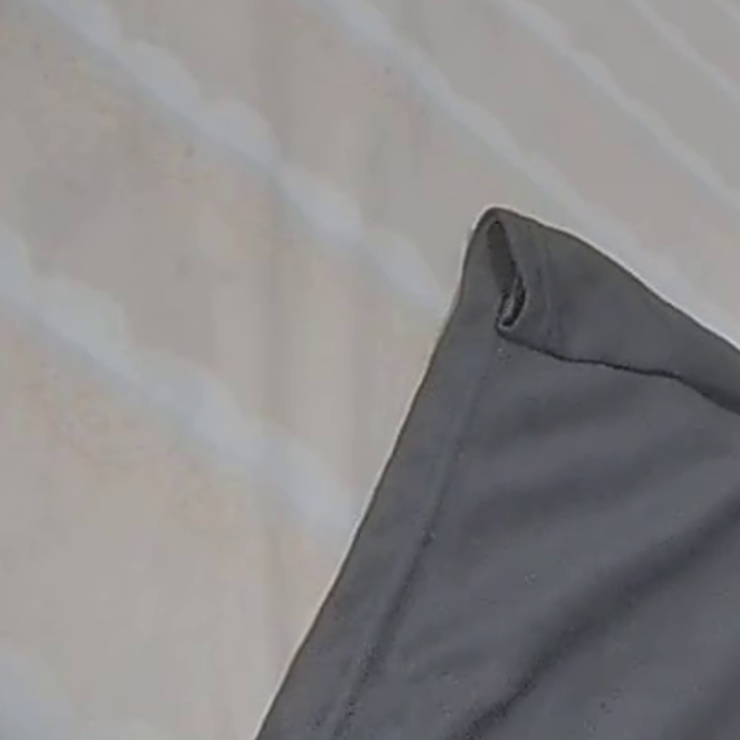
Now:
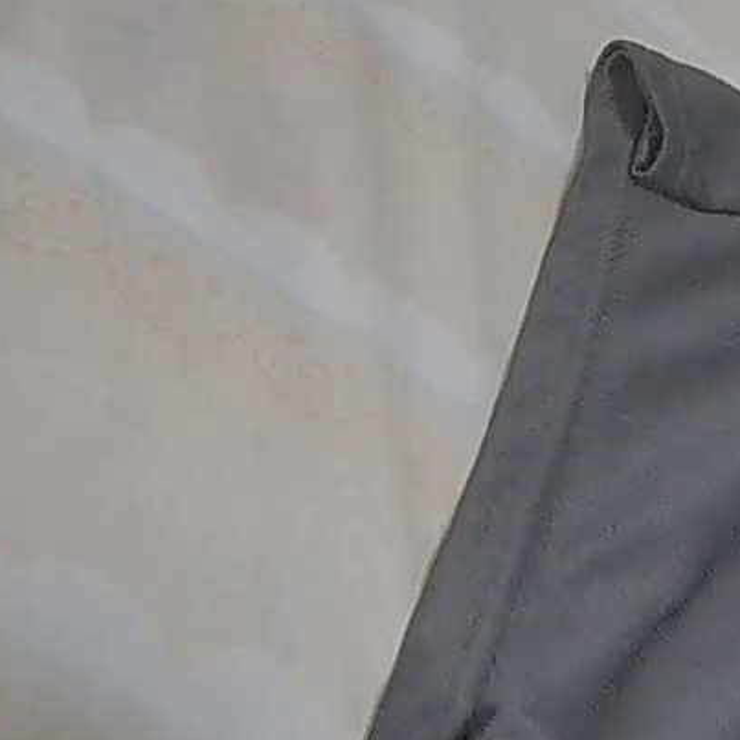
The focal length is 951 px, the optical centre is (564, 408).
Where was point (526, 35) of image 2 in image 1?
[418, 197]
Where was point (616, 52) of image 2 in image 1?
[492, 218]
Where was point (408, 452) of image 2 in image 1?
[282, 565]
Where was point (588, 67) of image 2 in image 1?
[469, 229]
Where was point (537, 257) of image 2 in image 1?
[407, 400]
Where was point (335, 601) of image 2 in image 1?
[212, 686]
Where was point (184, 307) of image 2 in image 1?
[103, 436]
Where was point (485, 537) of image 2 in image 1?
[342, 639]
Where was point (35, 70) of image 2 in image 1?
out of view
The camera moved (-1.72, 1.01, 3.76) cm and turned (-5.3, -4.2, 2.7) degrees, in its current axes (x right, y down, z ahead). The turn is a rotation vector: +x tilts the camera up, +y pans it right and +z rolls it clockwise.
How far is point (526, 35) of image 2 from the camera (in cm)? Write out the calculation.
Same point in image 1: (418, 197)
Lens distortion: too large to triangulate
Depth by eye ~ 24.1 cm
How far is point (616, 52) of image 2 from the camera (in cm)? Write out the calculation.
Same point in image 1: (492, 218)
Lens distortion: too large to triangulate
Depth by eye ~ 24.1 cm
